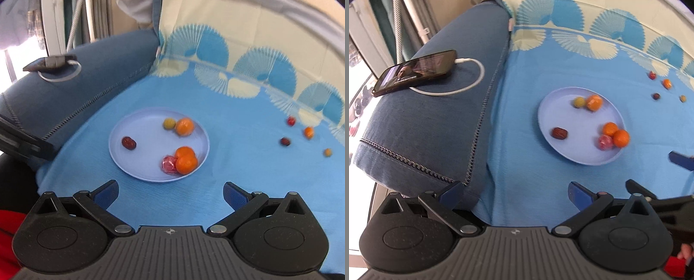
**Question:** What's the depth of the pale blue plate located at [556, 116] in this frame, in millimeters? Leave out the unit.
**Answer:** 337

**Question:** how far away is the pink wrapped fruit located at [605, 142] from the camera in this shot
Measure in millimeters. Leave out the unit.
**Answer:** 280

**Question:** how far apart the pale blue plate located at [556, 116] and the dark red date located at [559, 133]
Measure in millimeters. Leave out the unit.
**Answer:** 49

